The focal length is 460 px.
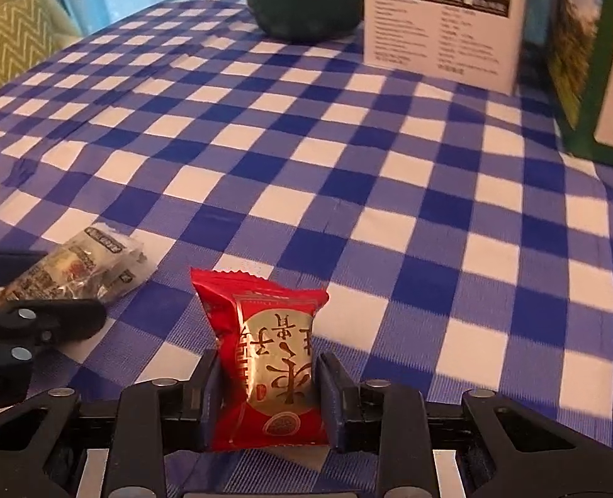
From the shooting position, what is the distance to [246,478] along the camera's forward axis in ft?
0.50

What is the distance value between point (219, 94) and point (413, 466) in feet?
1.10

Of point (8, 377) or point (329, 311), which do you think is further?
point (329, 311)

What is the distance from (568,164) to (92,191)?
30.6 centimetres

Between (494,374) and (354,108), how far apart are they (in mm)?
215

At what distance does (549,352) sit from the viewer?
0.595 ft

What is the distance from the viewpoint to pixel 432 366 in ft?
0.60

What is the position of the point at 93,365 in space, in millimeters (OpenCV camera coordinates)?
(-91, 51, 185)

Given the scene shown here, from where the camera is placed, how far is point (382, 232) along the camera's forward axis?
0.23m

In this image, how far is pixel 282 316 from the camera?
0.13 m

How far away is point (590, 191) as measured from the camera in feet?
0.83

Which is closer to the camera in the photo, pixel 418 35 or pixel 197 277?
pixel 197 277

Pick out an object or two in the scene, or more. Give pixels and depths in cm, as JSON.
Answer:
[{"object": "red snack packet", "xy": [271, 356], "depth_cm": 12.5}]

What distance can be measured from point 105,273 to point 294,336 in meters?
0.11

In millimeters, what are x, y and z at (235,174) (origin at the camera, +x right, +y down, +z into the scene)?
(-41, -44, 272)

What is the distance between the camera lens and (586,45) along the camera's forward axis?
0.24 metres

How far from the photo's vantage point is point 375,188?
0.848 feet
